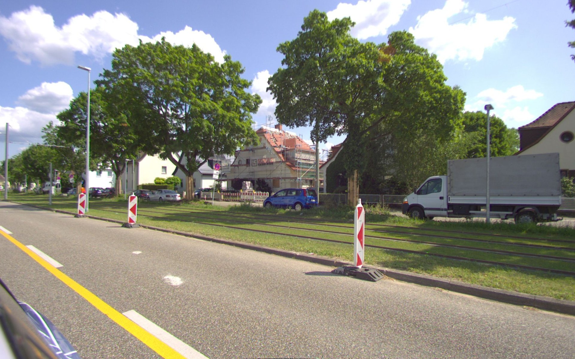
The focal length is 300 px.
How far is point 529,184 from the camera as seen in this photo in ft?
37.4

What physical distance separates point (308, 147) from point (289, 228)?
36641 mm

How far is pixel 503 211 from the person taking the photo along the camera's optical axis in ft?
40.2

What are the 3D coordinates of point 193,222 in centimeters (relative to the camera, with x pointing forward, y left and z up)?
(1285, 386, -184)

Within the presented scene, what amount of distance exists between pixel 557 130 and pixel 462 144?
24.5ft

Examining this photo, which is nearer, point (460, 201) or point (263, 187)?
point (460, 201)

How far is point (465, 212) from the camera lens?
1278cm

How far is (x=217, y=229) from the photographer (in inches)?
435

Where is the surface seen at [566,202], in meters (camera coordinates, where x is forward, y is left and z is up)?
(10.77, -10.20, -0.86)

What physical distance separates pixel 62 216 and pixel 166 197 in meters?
13.1

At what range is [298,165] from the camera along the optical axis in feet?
128

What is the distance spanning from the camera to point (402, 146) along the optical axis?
21892 millimetres

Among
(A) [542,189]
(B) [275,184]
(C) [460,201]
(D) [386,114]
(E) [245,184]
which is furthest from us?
(B) [275,184]

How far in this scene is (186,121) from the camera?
89.0 feet

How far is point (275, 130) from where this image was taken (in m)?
44.5

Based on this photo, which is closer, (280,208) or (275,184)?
(280,208)

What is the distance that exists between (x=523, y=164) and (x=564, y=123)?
14.4m

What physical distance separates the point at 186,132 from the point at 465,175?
72.8 feet

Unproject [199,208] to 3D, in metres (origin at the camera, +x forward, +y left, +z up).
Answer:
(22.91, 6.43, -2.20)

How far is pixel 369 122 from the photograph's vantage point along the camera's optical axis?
1834 cm

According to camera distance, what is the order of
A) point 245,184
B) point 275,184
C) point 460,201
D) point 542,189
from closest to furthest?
1. point 542,189
2. point 460,201
3. point 245,184
4. point 275,184

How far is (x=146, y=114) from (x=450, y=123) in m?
21.7

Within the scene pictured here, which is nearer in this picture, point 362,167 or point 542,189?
point 542,189
